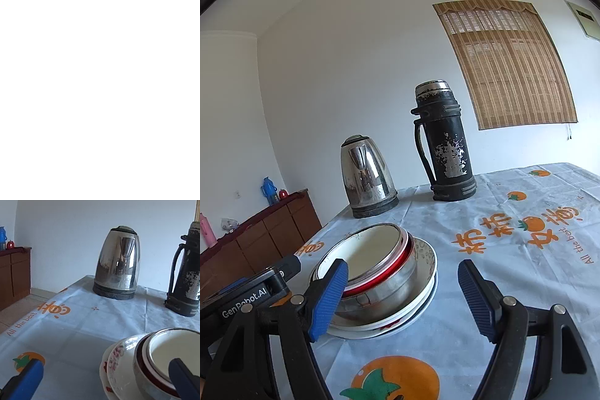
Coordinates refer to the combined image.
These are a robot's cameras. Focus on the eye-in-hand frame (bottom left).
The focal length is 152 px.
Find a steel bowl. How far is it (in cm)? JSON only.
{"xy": [149, 385], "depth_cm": 13.4}
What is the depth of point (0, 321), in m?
1.562
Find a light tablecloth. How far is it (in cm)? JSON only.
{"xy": [64, 335], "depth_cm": 30.8}
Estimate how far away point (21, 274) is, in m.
1.983
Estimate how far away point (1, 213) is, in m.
1.500
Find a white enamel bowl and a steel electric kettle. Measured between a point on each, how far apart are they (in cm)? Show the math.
White enamel bowl: at (187, 355), depth ≈ 18.6 cm
Steel electric kettle: at (118, 262), depth ≈ 47.6 cm
Difference in the image plane ≈ 24.0 cm
Depth difference = 47.6 − 18.6 = 29.0 cm
Distance = √(difference in the image plane² + depth difference²) = √(24.0² + 29.0²) = 37.6 cm
